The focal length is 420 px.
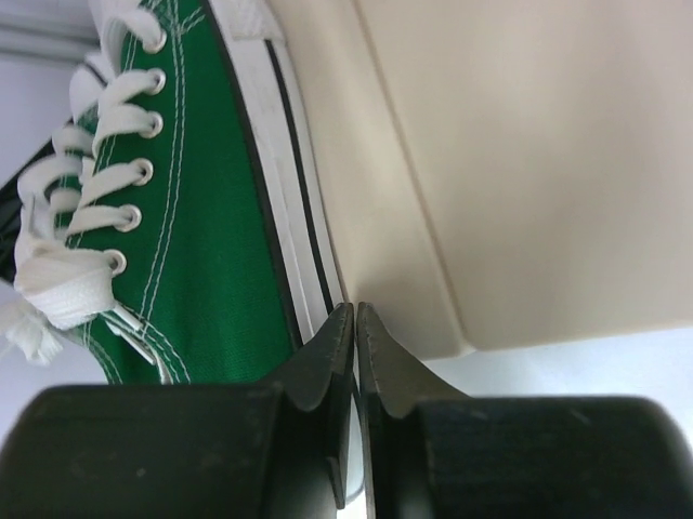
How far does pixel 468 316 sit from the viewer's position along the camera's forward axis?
0.121 meters

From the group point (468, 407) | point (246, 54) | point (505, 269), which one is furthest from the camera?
point (246, 54)

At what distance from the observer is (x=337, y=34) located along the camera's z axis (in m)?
0.139

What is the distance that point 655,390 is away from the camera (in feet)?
0.365

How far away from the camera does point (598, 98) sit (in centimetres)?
9.0

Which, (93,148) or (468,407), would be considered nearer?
(468,407)

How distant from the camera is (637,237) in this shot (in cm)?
8.9

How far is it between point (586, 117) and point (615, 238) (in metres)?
0.027

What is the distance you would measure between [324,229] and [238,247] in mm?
32

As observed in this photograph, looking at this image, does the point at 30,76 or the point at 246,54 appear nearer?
the point at 246,54

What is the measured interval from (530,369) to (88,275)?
0.167 m

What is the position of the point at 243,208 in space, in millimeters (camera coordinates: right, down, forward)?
(-40, -19, 156)

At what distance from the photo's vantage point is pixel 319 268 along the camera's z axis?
149mm

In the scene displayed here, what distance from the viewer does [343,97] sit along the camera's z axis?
0.142 meters

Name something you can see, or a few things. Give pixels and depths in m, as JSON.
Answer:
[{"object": "green shoe", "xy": [206, 217], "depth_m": 0.165}, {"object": "pale bottom board", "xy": [520, 162], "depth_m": 0.104}]

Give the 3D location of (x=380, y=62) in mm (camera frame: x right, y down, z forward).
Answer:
(9, -61, 130)

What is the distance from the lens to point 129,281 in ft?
0.570

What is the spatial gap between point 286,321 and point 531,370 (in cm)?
7.9
